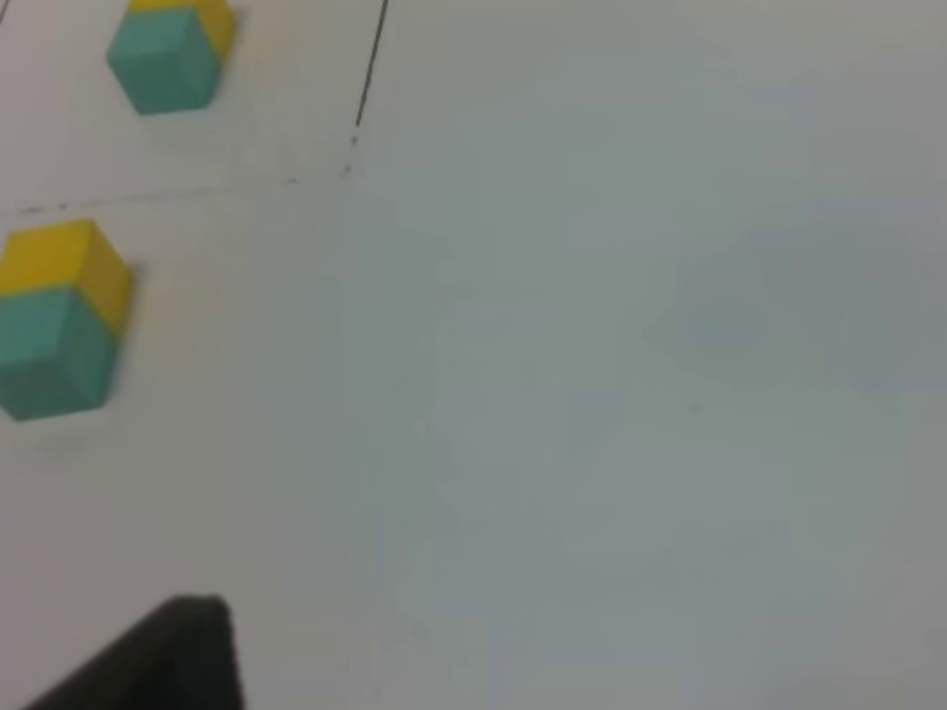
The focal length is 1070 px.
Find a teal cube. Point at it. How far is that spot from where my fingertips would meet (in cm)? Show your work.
Where the fingertips would meet: at (590, 631), depth ≈ 12.0 cm
Teal cube: at (166, 64), depth ≈ 57.1 cm
Forward = object depth − fingertip depth = 57.1 − 12.0 = 45.1 cm
Right of the fingertips ≈ -21.4 cm
Down from the fingertips ≈ -18.8 cm
Distance = √(forward² + right² + down²) = √(45.1² + (-21.4)² + (-18.8)²) = 53.3 cm
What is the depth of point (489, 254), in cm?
49.1
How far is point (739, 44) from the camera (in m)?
0.562
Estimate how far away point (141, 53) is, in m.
0.568
